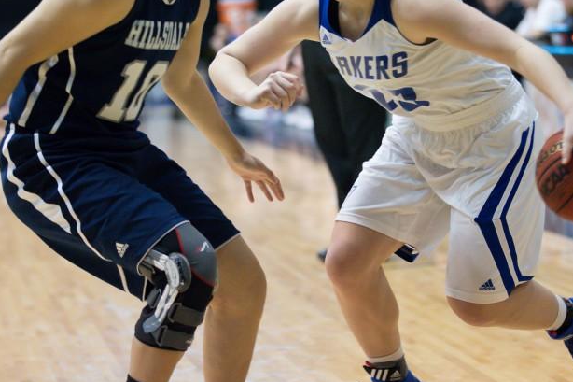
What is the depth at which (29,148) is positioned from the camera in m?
2.75

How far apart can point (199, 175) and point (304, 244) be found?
10.8ft

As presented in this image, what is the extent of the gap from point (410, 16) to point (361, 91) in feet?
1.56

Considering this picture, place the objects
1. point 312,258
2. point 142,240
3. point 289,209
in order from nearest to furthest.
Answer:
1. point 142,240
2. point 312,258
3. point 289,209

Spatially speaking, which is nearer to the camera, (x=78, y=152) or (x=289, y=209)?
(x=78, y=152)

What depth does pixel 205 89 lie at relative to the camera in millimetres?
3083

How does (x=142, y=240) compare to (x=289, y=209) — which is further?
(x=289, y=209)

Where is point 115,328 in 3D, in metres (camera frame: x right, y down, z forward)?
(-0.75, 0.60, 4.78)

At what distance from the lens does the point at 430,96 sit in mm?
3049

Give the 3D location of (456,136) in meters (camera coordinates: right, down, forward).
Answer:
(0.50, -0.16, 3.13)

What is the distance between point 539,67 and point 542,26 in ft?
32.0

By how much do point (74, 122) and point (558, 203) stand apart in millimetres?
1280

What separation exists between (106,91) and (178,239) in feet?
1.44

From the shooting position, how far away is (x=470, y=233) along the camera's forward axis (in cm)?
303

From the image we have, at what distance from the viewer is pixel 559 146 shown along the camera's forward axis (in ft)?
9.37

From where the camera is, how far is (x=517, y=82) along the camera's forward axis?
327 centimetres

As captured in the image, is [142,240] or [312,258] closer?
[142,240]

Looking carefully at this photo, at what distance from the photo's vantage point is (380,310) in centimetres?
312

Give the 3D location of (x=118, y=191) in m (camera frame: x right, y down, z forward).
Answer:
(-0.41, 0.00, 2.66)

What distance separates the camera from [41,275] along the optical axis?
6.04 m

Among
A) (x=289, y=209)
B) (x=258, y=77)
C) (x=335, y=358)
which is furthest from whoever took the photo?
(x=258, y=77)

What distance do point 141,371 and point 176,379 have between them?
4.16 feet

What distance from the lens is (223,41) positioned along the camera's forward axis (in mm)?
15761
